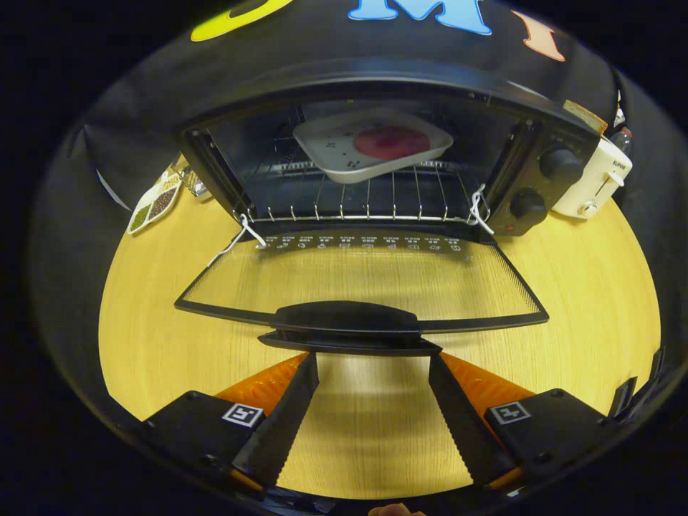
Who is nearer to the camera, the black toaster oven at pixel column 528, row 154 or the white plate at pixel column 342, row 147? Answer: black toaster oven
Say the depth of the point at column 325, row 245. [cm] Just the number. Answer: 24.0
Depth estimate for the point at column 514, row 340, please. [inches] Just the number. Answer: 6.5
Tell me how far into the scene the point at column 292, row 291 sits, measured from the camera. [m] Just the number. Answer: 0.221
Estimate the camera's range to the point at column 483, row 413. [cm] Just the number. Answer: 6.0
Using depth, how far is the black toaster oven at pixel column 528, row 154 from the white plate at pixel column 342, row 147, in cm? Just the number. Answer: 18.6
